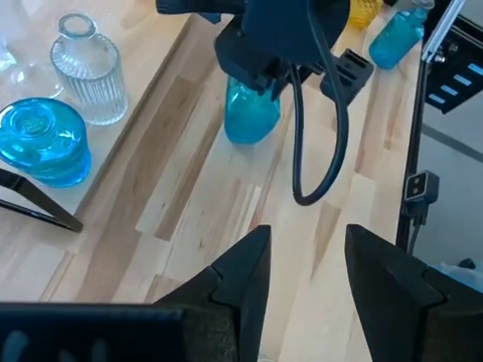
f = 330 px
(1) how far r the fingers from the rounder blue vase seen at 37,129
Solution: 27.4 cm
